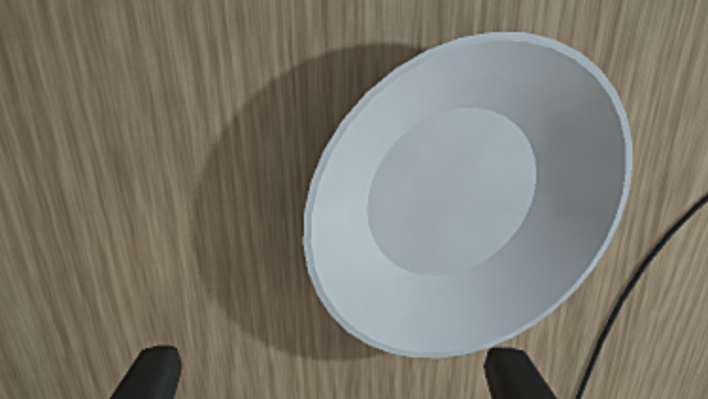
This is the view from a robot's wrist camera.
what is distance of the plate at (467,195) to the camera approximately 230mm
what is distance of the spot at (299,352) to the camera approximately 245mm
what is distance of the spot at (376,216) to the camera approximately 221mm
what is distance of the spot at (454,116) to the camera approximately 212mm
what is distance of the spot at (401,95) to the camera approximately 188mm
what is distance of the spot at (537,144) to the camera approximately 228mm
